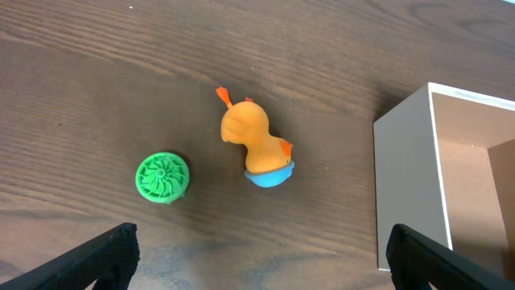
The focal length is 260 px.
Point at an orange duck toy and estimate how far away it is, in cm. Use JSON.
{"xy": [269, 163], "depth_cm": 26.6}
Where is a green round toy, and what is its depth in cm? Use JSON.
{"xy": [163, 171], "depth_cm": 26.0}
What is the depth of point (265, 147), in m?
0.270
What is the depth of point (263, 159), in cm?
26.7
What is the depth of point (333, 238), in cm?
29.6
